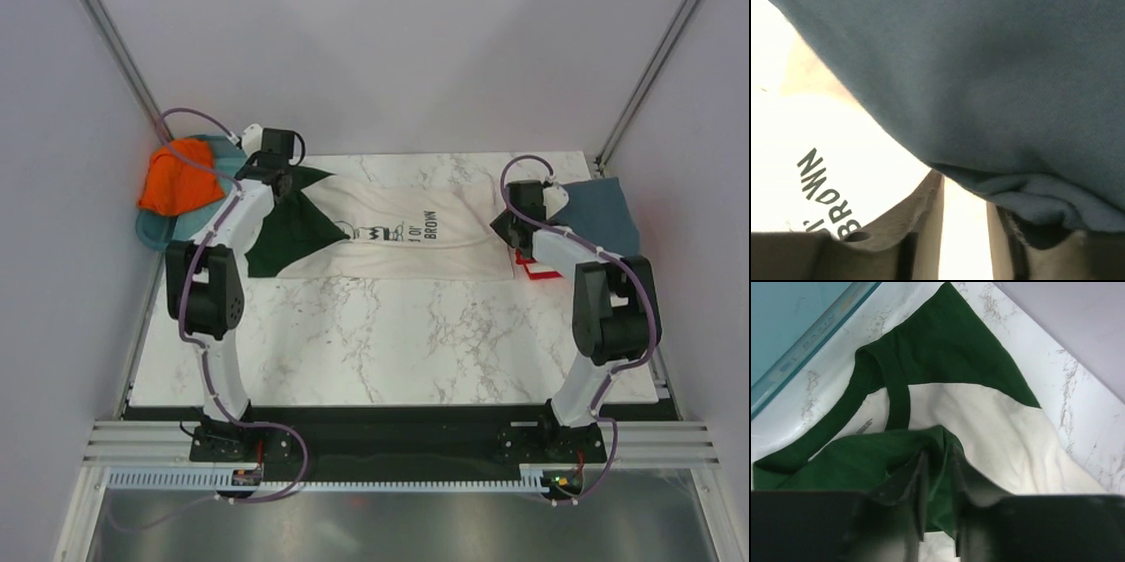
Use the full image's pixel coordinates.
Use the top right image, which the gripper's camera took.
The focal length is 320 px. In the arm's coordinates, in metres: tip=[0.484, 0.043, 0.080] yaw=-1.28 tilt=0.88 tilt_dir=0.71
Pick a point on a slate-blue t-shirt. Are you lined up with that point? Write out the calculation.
Slate-blue t-shirt: at (1035, 58)
Spot straight below the gripper: (1008, 156)
Offset right in the image: about 0.045 m
Offset up in the image: about 0.045 m
Image right, in the arm's axes = (cos(yaw), sin(yaw)) = (cos(-1.28), sin(-1.28)) = (0.287, -0.958)
Image up, in the arm's axes = (-sin(yaw), cos(yaw)) = (0.958, 0.287)
Move = offset right * image right + offset up * image up = 0.045 * (0.287, -0.958) + 0.045 * (0.958, 0.287) = (0.056, -0.030) m
Target = tip + move = (0.484, 0.043) + (0.056, -0.030) = (0.540, 0.013) m
Length of the move = sqrt(0.056^2 + (-0.030)^2) = 0.064 m
Lined up (within 0.02 m)? 0.064 >= 0.02, so no
